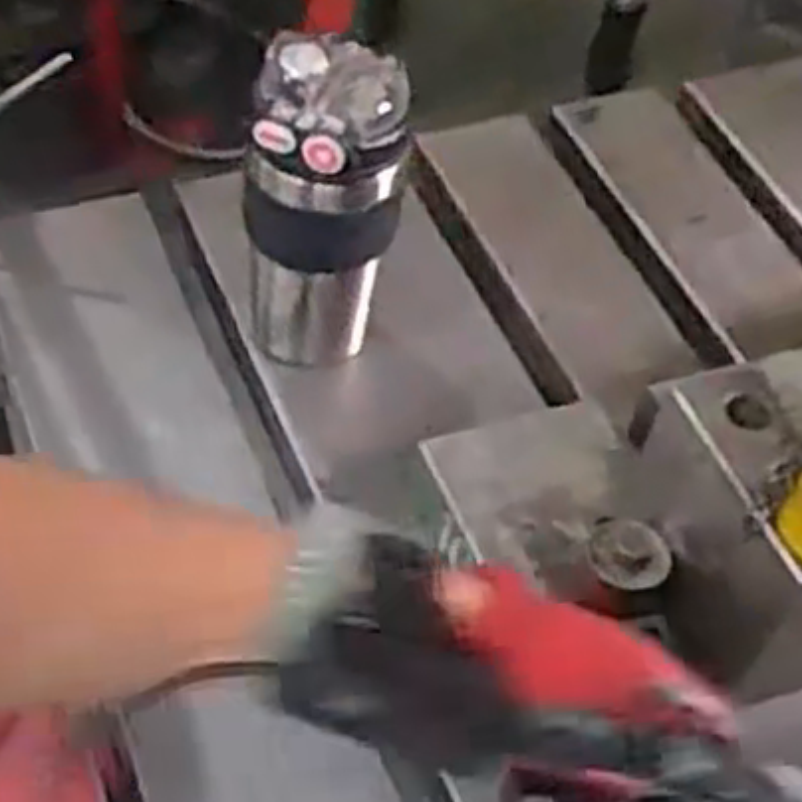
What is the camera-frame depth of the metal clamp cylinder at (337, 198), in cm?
72.2
